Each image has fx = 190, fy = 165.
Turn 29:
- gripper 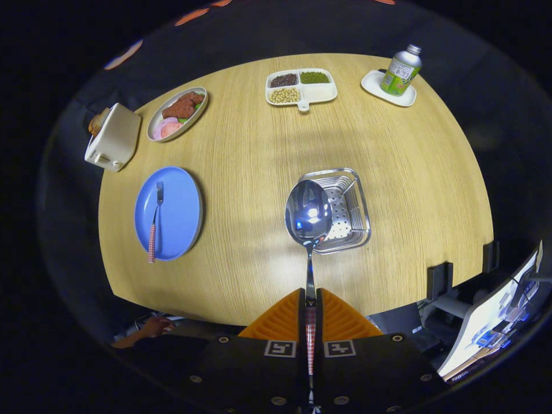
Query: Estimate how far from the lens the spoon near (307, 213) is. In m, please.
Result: 0.148 meters
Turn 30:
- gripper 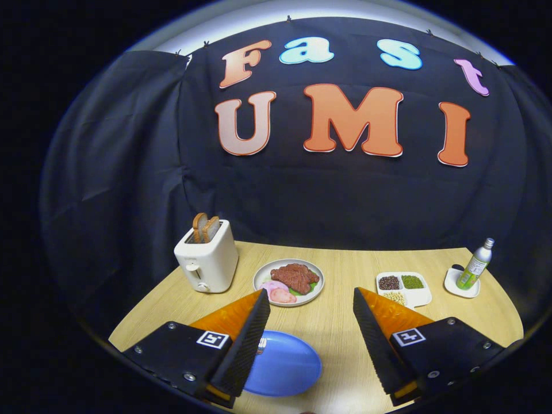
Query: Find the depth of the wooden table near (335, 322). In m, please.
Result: 0.335 meters
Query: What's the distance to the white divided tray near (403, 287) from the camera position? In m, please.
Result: 0.375 meters
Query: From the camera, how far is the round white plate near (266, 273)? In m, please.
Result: 0.542 meters
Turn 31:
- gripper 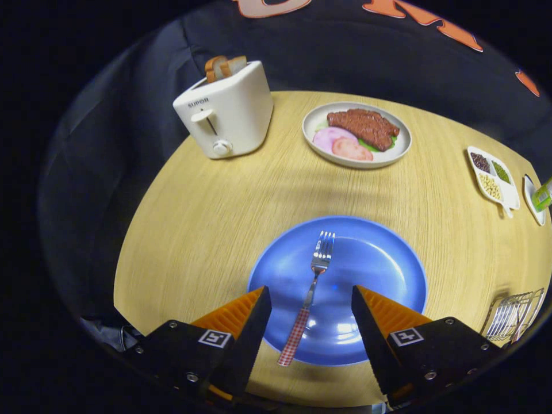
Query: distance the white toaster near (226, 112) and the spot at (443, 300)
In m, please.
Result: 0.416 meters
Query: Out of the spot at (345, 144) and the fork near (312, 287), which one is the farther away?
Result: the spot at (345, 144)
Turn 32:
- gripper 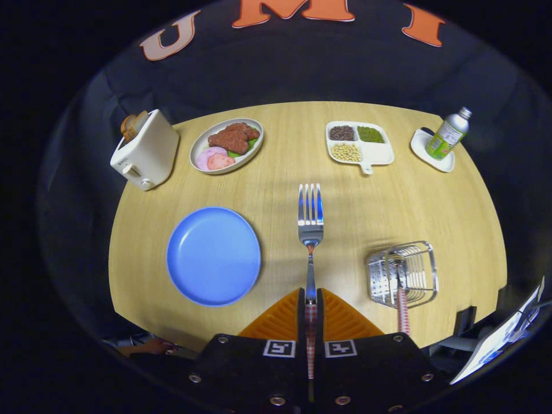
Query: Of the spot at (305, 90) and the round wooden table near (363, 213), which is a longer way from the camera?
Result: the spot at (305, 90)
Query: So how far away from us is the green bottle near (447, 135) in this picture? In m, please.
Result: 0.259 meters
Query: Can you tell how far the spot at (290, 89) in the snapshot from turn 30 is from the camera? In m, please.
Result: 0.568 meters
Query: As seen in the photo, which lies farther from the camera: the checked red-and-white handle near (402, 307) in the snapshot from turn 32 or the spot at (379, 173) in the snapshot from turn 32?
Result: the spot at (379, 173) in the snapshot from turn 32
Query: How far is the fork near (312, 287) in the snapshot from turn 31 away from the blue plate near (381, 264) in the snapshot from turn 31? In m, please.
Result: 0.087 meters
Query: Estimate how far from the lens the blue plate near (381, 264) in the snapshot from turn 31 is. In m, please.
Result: 0.185 meters
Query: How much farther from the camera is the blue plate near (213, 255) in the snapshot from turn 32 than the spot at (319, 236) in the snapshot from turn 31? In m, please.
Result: 0.112 meters
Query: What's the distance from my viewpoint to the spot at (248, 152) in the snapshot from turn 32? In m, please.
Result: 0.431 meters
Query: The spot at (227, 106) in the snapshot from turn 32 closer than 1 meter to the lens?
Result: yep
